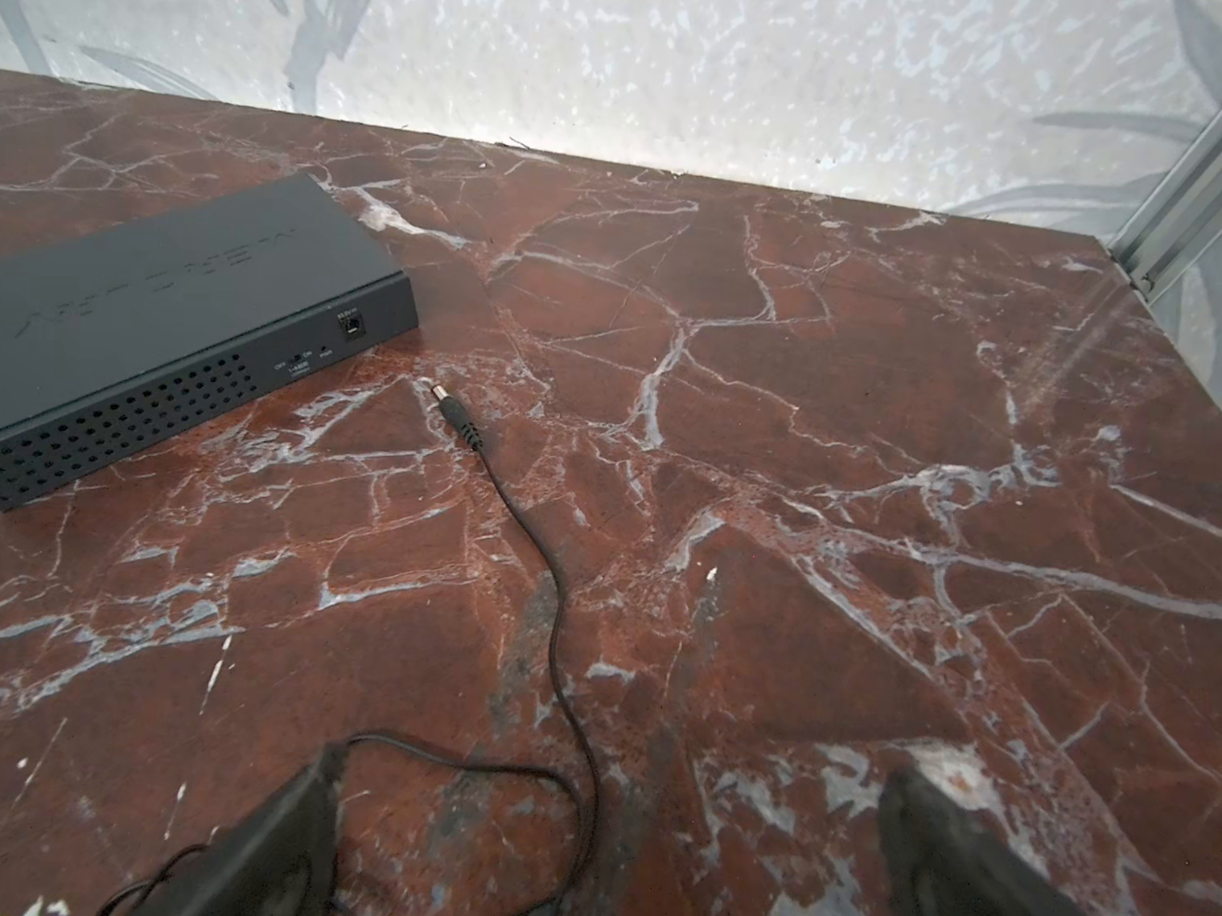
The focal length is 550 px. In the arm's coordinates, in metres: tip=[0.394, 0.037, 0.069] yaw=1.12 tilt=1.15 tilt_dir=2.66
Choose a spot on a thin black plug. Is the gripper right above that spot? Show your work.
Thin black plug: pixel (456, 412)
Where the gripper would land: (580, 844)
Error right in the image ~ -0.053 m
Error up in the image ~ 0.137 m
Image right, in the arm's axes = (cos(yaw), sin(yaw)) = (cos(1.12), sin(1.12)) = (0.436, 0.900)
Image up, in the arm's axes = (-sin(yaw), cos(yaw)) = (-0.900, 0.436)
Move = error right * image right + error up * image up = -0.053 * (0.436, 0.900) + 0.137 * (-0.900, 0.436) = (-0.146, 0.012) m
Target = tip + move = (0.394, 0.037) + (-0.146, 0.012) = (0.248, 0.049) m
Length of the move = sqrt((-0.146)**2 + 0.012**2) = 0.146 m
Lined up (within 0.02 m)? 0.146 >= 0.02, so no
